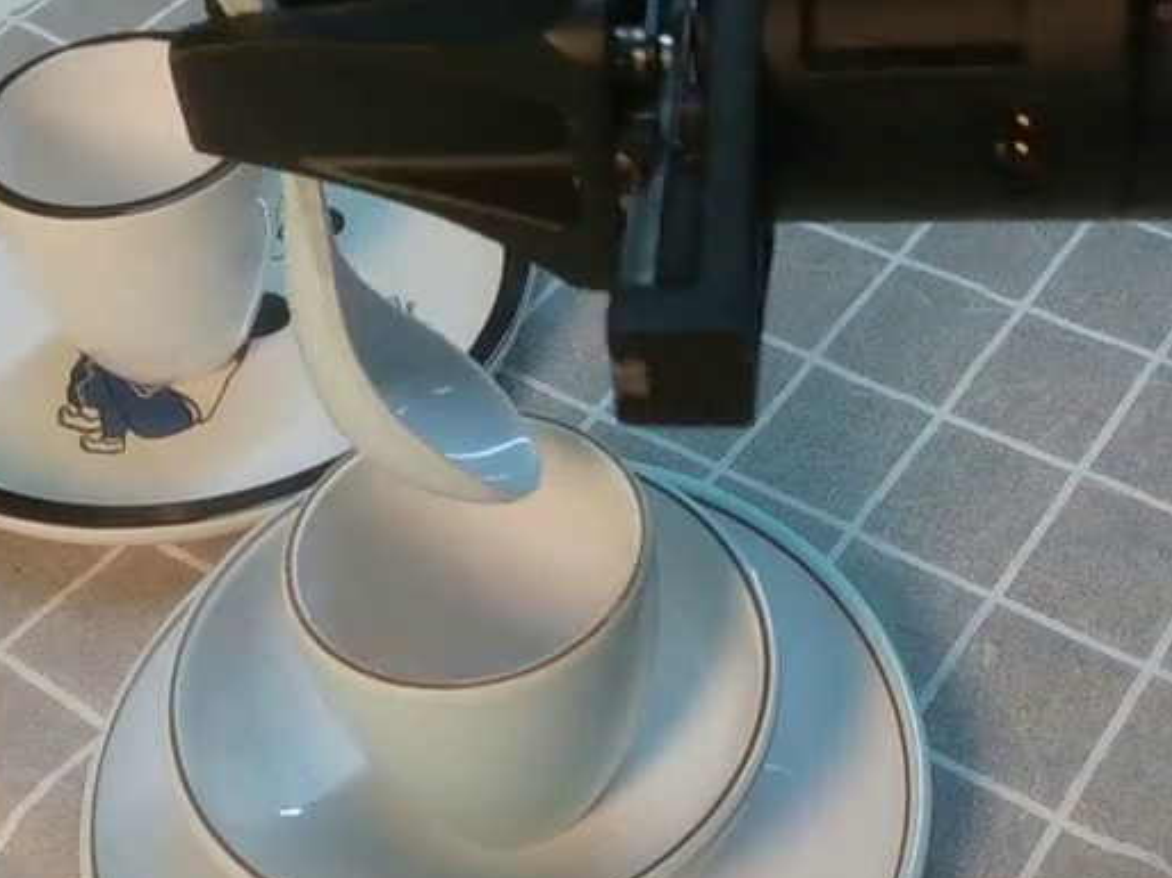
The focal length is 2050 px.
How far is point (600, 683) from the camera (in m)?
0.393
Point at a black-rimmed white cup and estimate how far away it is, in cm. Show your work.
Position in the image: (128, 222)
Endpoints: (24, 66), (238, 350)
Span in pixels = √((238 − 24)² + (350 − 66)²) = 356 px
Physical span ≈ 9.3 cm
Depth = focal length × physical span / span in pixels = 2050 × 9.3 / 356 = 53.6 cm
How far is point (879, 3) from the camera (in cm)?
29.0
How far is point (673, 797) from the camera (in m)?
0.421
